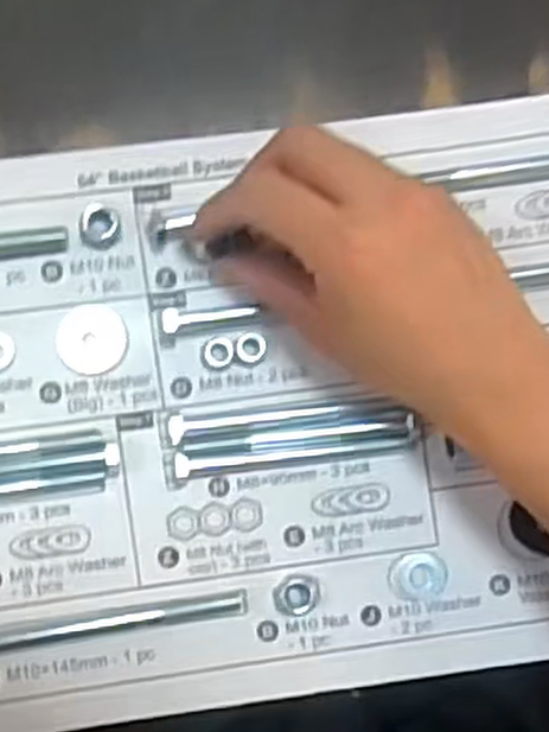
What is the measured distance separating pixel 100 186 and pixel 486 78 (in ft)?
0.58

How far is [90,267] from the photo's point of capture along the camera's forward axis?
39.2 centimetres

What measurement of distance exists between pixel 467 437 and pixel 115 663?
16.9 centimetres

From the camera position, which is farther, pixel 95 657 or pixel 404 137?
pixel 404 137

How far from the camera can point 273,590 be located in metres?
0.39

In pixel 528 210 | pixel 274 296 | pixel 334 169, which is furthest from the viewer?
pixel 528 210

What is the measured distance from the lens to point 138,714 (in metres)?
0.37

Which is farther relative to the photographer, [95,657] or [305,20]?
[305,20]

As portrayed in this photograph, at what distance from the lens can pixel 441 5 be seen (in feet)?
1.44

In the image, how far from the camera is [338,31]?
432mm

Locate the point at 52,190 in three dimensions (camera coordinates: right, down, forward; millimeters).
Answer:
(-95, -73, 395)

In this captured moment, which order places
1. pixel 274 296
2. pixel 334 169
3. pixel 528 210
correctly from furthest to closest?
pixel 528 210 > pixel 274 296 > pixel 334 169

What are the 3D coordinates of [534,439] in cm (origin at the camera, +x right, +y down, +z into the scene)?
(9.4, 2.9, 35.1)

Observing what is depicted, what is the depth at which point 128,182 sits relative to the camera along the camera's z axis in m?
0.40

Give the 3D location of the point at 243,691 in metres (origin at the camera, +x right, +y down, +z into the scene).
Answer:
(-0.013, 0.140, 0.382)

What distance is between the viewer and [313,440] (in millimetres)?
395

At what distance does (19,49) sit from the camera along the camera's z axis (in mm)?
405

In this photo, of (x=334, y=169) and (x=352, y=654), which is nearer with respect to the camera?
(x=334, y=169)

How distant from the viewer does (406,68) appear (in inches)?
17.05

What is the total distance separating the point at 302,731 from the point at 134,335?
7.99 inches

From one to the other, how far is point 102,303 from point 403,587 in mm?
177

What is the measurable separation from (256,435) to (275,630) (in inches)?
3.28

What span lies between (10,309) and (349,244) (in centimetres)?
14.7
